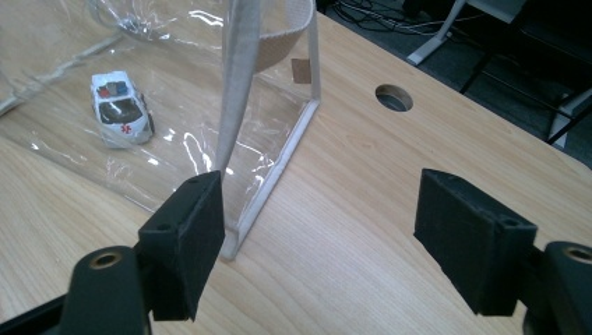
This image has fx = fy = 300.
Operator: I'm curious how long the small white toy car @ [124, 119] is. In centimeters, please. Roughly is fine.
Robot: about 6 centimeters
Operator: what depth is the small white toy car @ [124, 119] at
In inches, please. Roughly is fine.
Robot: about 10 inches
